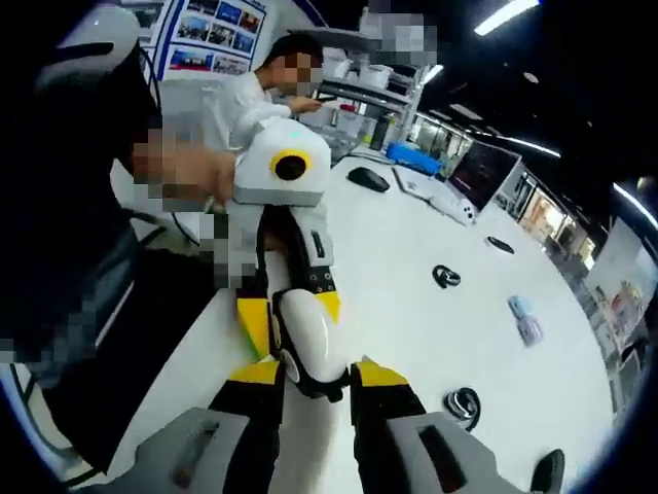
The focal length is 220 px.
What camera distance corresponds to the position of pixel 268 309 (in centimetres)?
14.0

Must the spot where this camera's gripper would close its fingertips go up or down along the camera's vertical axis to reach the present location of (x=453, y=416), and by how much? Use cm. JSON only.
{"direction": "down", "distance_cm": 7.0}

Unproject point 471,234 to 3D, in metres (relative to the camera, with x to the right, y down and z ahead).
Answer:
(0.367, -0.065, 0.436)

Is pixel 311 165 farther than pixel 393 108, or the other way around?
pixel 393 108

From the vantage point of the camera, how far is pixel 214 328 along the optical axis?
0.144 meters

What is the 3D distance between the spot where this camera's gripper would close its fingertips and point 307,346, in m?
0.030

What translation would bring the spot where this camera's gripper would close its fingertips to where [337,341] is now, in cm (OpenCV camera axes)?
(-0.2, -1.2, -1.7)

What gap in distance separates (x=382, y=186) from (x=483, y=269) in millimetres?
276

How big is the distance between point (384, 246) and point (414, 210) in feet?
0.694

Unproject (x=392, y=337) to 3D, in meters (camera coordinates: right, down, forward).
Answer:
(0.062, 0.066, 0.174)

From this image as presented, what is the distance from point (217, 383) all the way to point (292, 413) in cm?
5.2

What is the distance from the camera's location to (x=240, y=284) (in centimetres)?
14.0

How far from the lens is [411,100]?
1394 millimetres

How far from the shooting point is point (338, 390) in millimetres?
101

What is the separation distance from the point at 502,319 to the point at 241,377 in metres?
0.324

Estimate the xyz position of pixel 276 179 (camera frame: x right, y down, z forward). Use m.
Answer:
(-0.033, -0.060, 0.150)

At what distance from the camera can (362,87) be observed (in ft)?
4.790

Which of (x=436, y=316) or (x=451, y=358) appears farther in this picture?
(x=436, y=316)

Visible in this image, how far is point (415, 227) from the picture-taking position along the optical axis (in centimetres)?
36.1

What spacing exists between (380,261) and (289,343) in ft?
0.570

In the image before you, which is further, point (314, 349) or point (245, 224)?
point (245, 224)

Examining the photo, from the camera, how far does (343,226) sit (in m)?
0.299

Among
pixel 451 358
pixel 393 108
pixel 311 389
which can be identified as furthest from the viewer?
pixel 393 108

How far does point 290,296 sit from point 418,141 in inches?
262.35

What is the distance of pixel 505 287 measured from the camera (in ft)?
0.946

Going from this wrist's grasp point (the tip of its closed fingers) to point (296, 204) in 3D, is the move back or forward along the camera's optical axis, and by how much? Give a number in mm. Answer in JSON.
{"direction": "forward", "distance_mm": 53}

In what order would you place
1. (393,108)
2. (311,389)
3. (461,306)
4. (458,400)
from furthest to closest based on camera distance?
(393,108) → (461,306) → (458,400) → (311,389)
